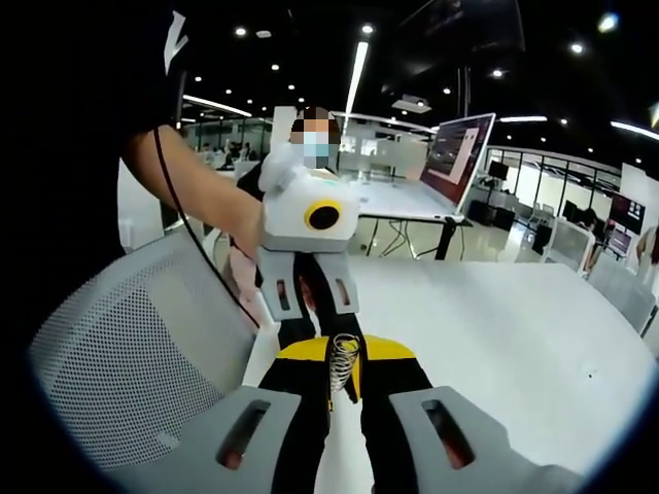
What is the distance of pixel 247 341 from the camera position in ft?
0.87

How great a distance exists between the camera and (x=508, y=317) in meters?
0.34

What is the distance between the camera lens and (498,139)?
4361 mm

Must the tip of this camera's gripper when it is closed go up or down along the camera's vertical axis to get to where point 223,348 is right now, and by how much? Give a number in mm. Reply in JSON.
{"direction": "down", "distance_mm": 67}

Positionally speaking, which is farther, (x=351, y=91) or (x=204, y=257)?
(x=351, y=91)

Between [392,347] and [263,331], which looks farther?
[263,331]

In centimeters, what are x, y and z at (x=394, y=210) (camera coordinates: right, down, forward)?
(11.7, -6.8, 44.3)

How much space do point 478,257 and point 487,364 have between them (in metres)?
2.89

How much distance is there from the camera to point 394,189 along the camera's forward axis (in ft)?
2.03

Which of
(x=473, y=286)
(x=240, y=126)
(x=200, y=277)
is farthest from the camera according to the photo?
(x=240, y=126)

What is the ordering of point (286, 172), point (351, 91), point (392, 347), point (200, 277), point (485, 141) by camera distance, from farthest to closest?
point (351, 91) → point (485, 141) → point (200, 277) → point (286, 172) → point (392, 347)

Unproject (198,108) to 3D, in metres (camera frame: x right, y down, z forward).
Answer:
(-3.752, -3.591, 4.090)

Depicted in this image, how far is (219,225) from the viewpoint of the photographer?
23.2 cm

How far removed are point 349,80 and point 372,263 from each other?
16.146 feet

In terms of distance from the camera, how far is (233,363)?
0.22 meters

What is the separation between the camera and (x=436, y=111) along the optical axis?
14.497ft

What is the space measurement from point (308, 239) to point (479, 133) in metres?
0.46

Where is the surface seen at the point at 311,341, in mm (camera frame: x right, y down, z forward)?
(-13, 49, 100)

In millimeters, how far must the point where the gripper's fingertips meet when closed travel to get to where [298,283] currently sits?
68

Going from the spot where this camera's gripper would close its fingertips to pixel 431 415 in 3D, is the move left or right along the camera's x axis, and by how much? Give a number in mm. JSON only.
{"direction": "right", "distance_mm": 26}

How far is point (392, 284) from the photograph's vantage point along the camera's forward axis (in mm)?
447

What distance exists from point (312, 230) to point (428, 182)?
573mm

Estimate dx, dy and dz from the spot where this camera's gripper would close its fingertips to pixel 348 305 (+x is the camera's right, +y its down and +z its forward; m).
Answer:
(0.004, -0.012, 0.046)

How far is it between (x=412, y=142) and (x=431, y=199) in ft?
17.77

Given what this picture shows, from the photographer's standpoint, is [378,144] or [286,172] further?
[378,144]

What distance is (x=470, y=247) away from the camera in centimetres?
288.0

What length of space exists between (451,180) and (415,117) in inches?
231.60
